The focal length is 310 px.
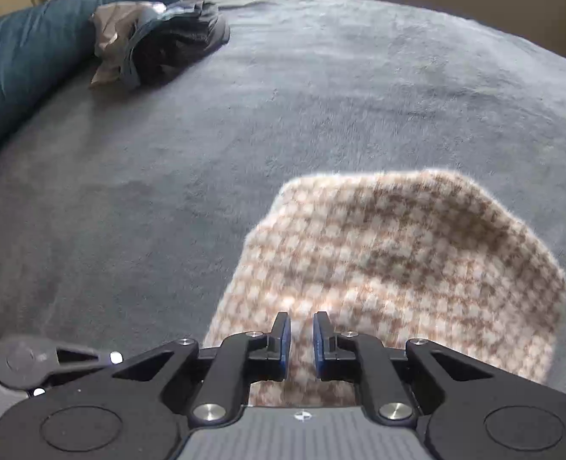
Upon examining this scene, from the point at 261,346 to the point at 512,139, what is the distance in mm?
374

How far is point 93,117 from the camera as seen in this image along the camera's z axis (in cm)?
36.2

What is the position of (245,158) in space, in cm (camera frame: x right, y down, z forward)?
(-3.5, -6.5, 28.8)

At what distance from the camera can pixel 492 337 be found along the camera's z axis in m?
0.13

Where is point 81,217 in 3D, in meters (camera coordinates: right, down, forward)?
(-0.196, -0.014, 0.266)

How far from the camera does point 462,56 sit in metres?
0.41

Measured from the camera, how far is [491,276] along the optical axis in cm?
14.1

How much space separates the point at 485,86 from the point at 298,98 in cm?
28.1

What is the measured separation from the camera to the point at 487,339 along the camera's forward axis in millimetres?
131

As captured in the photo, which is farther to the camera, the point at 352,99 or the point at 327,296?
the point at 352,99

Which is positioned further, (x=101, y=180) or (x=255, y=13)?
(x=255, y=13)

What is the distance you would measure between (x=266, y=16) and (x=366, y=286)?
0.57 metres

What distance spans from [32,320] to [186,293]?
0.16m

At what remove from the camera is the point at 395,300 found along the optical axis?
136 millimetres

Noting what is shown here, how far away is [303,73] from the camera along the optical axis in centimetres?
37.0

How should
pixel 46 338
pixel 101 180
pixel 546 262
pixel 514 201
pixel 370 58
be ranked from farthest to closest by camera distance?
pixel 370 58 > pixel 101 180 > pixel 514 201 > pixel 46 338 > pixel 546 262

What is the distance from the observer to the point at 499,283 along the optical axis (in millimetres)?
140

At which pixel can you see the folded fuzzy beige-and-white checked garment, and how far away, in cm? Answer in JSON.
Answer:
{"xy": [391, 267], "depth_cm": 14.1}

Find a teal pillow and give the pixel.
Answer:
[20, 67]
